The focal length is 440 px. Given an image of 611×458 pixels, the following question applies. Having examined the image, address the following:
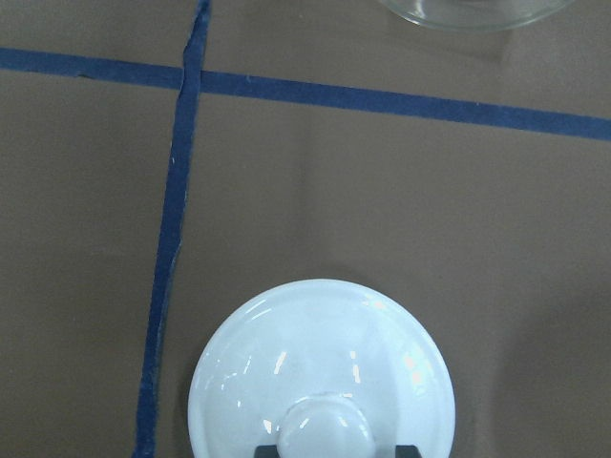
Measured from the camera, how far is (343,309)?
0.178 meters

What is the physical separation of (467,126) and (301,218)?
82 millimetres

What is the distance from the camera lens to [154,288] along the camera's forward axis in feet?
0.625

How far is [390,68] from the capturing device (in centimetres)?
19.2

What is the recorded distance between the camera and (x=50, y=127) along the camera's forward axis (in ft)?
0.626

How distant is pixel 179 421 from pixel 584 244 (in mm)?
189

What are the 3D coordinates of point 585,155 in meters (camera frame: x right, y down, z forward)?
(0.121, -0.033, 0.190)

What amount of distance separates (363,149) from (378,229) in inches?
1.38

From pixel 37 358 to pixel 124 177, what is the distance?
0.283 feet

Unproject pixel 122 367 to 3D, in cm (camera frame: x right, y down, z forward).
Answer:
(-7.9, 5.9, 19.0)

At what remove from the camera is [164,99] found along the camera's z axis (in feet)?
0.628

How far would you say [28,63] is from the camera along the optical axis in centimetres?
19.2

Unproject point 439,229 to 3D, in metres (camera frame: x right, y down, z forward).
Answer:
(0.057, -0.001, 0.190)

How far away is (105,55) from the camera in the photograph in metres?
0.193

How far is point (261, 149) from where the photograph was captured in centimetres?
19.0

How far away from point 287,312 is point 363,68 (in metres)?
0.109

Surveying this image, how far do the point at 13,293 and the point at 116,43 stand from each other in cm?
11.7

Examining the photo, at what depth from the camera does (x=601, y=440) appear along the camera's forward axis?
18.7 centimetres
